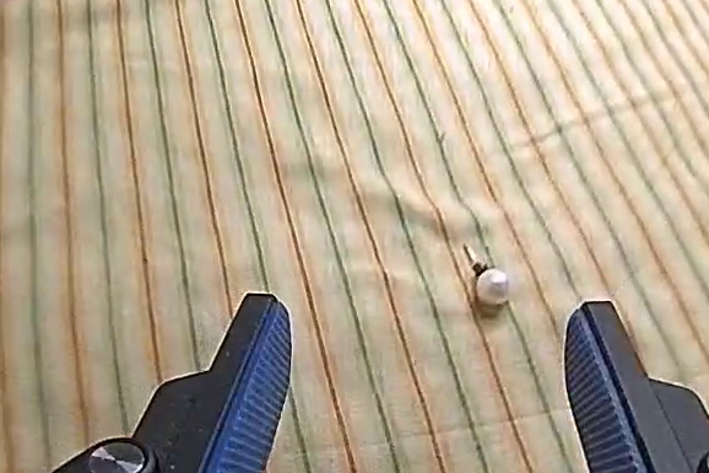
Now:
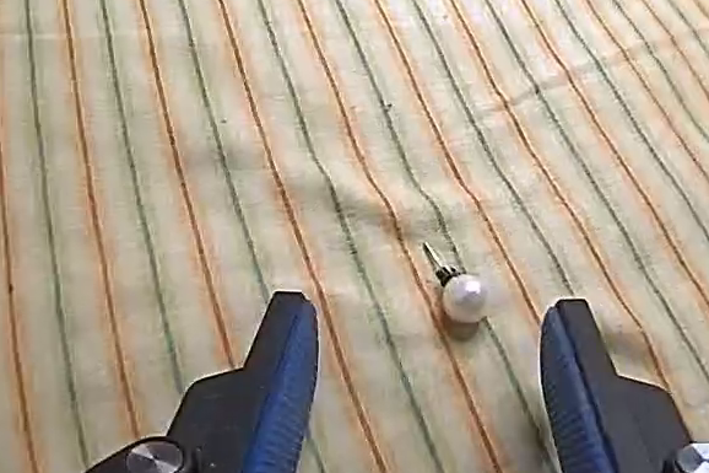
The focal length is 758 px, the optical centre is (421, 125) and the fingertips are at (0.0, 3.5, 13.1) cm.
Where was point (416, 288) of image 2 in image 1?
[457, 277]
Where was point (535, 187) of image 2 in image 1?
[552, 206]
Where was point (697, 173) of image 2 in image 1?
[683, 203]
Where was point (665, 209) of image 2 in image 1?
[654, 230]
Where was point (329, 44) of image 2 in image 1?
[396, 84]
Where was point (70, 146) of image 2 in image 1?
[190, 155]
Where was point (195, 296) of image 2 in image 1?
[291, 276]
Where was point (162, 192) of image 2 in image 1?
[264, 194]
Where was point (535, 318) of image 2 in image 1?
[548, 308]
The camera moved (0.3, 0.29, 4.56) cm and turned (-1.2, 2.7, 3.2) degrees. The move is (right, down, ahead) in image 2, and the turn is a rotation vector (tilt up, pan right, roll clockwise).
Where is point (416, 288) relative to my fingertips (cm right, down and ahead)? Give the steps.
In image 1: (457, 277)
Lens distortion: small
With the camera's turn undone = (457, 277) rotated by (1.2, -2.7, -3.2) degrees = (429, 259)
Disparity in y = 259 - 288 = -29 px
Pixels from centre = 259 - 125 = 134 px
Depth = (focal length * move down - pixels from centre * move ahead) / disparity = (758 * 0.29 - 134 * 4.56) / (-29) = (219.82 - 611.04) / (-29) = -391.22 / (-29) = 13.5 cm
Right of the camera = (x - centre x) * depth / focal length = (416 - 421) * 13.5 / 758 = -0.1 cm
Down from the camera = (y - centre y) * depth / focal length = (288 - 125) * 13.5 / 758 = 2.9 cm
Offset = (right, down, depth) - fingertips = (-0.1, 2.9, 13.5) - (0.0, 3.5, 13.1) = (-0.1, -0.6, 0.4) cm
Between the fingers? maybe
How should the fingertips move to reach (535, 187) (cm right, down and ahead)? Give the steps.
In image 1: (552, 206)
Lens distortion: too large to triangulate
Depth: about 15.8 cm
Right of the camera = (x - centre x) * depth / focal length = (535 - 421) * 15.8 / 758 = 2.4 cm
Down from the camera = (y - centre y) * depth / focal length = (187 - 125) * 15.8 / 758 = 1.3 cm
Offset = (right, down, depth) - fingertips = (2.4, 1.3, 15.8) - (0.0, 3.5, 13.1) = (2.4, -2.2, 2.7) cm
Between the fingers? no
